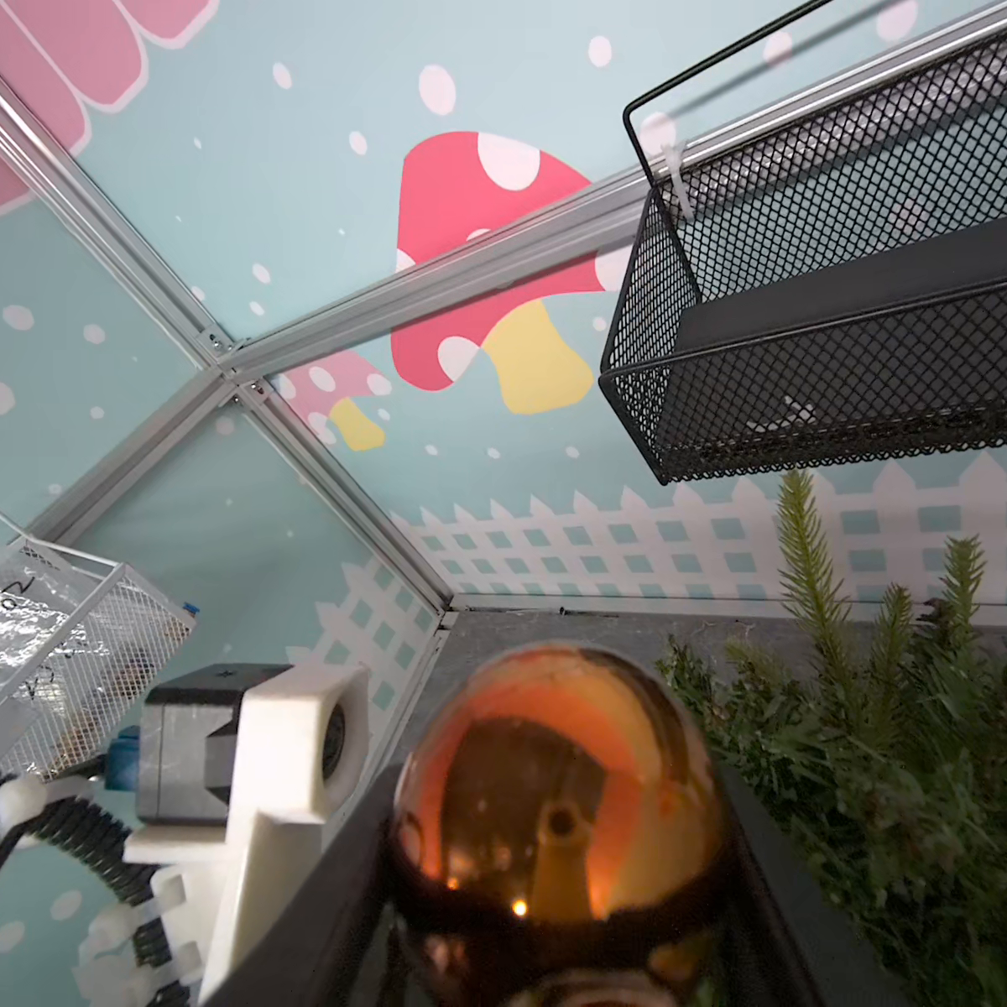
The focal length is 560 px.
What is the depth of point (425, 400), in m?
0.607
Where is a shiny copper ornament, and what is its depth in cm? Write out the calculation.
Pixel: (524, 841)
Endpoints: (393, 824), (728, 824)
Span in the image = 728 - 393 = 335 px
Real span ≈ 4.2 cm
Depth = focal length * real span / span in the image = 560 * 4.2 / 335 = 7.0 cm
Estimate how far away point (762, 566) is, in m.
0.598
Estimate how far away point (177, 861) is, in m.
0.132
